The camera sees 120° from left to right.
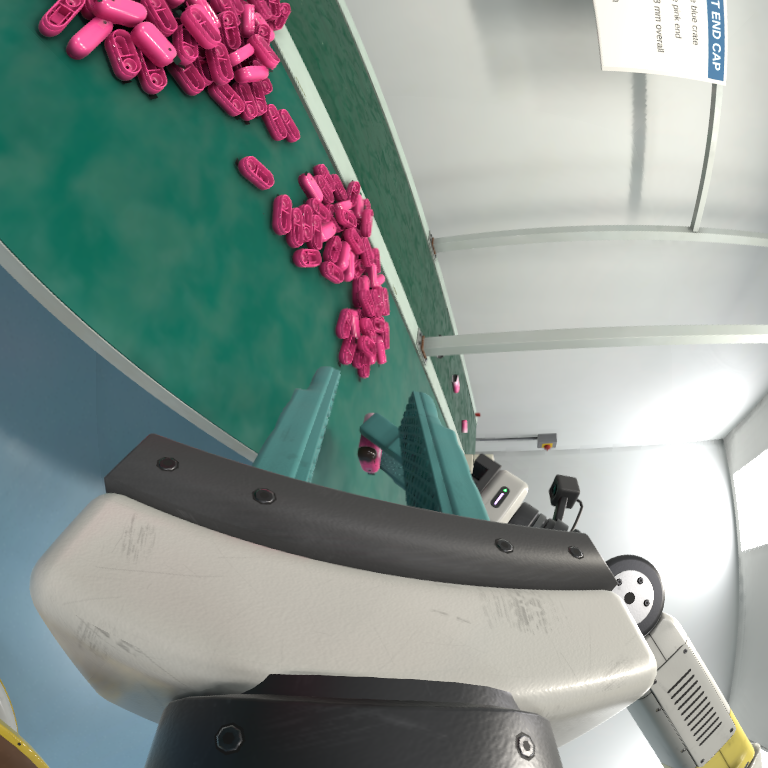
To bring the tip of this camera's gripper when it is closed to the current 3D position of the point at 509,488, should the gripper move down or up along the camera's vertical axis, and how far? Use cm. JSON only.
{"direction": "down", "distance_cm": 6.8}

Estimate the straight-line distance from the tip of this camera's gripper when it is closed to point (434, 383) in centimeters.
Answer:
70.4

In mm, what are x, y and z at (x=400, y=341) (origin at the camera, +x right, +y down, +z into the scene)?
(29, -76, 651)

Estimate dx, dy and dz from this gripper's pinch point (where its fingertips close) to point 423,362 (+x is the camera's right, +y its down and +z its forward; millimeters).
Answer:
(92, -55, 598)

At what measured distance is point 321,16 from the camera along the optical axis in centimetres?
36.1

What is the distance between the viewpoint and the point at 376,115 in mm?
581

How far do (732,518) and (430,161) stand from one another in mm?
2933

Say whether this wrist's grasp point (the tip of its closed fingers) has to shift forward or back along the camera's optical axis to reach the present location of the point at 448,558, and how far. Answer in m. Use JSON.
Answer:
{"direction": "back", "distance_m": 0.122}

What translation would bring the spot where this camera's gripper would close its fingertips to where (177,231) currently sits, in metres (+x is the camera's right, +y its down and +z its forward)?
(-0.130, -0.110, 0.017)

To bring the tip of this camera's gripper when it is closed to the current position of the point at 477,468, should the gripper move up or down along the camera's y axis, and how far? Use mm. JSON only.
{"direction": "down", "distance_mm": 57}

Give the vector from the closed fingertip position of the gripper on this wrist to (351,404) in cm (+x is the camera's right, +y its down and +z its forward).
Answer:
(-3.3, 1.6, 26.5)

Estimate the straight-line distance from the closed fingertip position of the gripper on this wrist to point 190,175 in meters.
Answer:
0.205

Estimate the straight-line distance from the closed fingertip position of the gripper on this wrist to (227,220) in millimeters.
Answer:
188

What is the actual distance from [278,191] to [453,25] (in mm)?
720

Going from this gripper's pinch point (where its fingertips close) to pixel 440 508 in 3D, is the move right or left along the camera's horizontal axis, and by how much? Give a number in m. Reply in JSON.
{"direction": "right", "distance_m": 0.023}

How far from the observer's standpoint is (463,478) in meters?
0.115

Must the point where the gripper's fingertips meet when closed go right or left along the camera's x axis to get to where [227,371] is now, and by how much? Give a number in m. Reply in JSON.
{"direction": "left", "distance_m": 0.108}

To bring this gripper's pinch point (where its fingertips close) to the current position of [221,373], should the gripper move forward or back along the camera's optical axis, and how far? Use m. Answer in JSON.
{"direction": "forward", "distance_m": 0.060}

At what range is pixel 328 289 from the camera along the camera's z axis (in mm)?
403

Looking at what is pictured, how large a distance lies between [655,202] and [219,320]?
3.950ft
